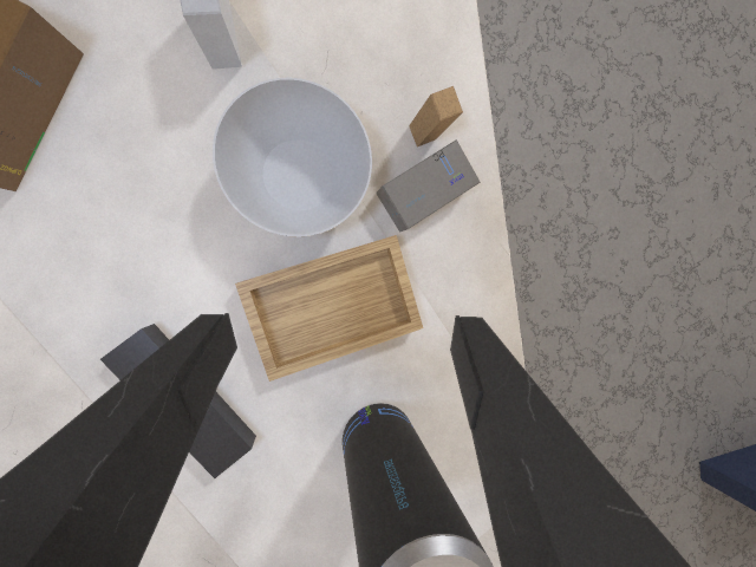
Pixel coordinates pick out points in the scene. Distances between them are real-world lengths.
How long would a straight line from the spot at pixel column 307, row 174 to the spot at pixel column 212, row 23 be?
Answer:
0.09 m
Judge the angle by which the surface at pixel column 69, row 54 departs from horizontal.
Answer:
90 degrees
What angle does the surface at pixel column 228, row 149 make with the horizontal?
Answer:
72 degrees
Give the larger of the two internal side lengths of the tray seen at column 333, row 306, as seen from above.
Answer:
0.09 m
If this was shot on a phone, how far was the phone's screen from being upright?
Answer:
79 degrees
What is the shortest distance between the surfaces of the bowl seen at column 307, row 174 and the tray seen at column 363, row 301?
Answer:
0.02 m
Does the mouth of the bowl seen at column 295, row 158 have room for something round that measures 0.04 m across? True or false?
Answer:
True
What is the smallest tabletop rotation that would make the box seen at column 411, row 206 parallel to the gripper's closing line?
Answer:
33 degrees
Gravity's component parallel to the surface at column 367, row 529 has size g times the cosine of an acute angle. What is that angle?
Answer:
0 degrees
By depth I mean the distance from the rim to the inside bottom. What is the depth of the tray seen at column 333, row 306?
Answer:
0.01 m
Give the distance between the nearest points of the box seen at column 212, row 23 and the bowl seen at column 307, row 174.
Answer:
0.03 m
